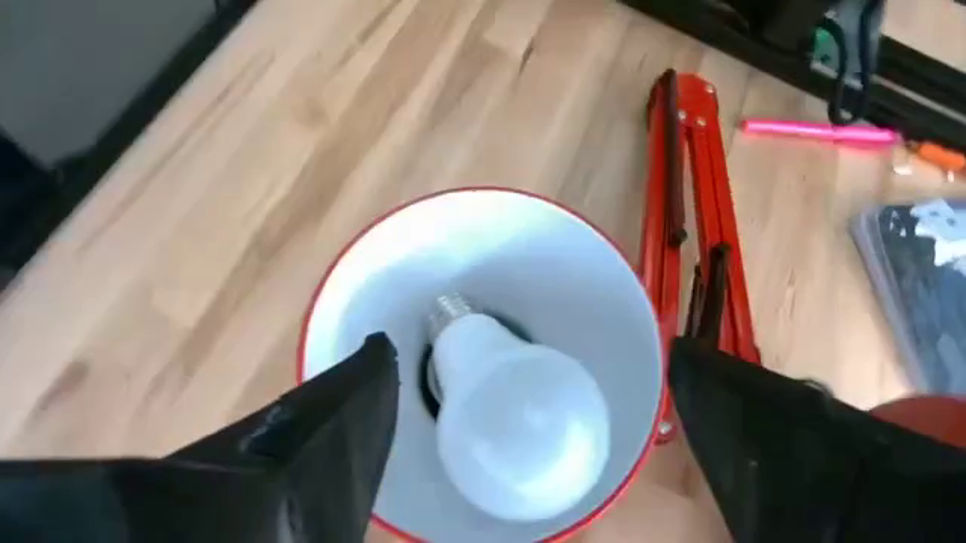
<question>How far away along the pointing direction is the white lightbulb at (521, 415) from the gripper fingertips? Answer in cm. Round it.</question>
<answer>2</answer>
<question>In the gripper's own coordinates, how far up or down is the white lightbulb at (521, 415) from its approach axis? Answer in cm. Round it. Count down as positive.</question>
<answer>3</answer>
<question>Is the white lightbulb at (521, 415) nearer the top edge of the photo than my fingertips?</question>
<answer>Nope</answer>
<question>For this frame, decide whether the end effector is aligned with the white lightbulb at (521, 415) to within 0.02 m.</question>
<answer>Nope</answer>
